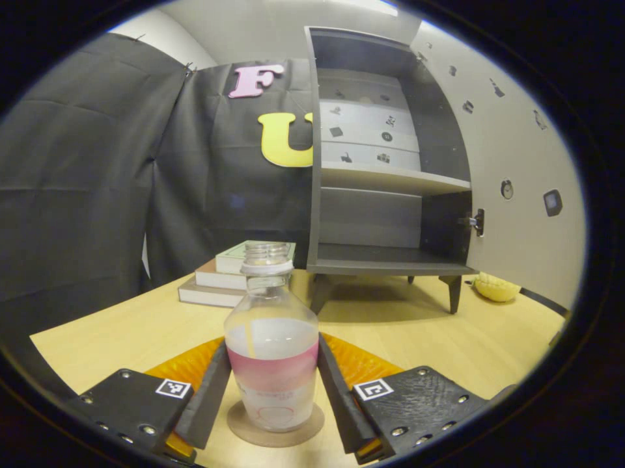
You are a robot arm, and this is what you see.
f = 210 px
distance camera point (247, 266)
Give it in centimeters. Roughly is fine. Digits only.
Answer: 11
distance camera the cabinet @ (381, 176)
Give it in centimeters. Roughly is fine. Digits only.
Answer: 42
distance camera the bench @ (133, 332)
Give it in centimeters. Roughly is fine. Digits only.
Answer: 24
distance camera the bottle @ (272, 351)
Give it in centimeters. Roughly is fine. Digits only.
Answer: 10
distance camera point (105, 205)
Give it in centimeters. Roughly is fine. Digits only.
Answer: 50
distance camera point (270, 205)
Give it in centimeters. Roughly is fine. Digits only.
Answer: 83
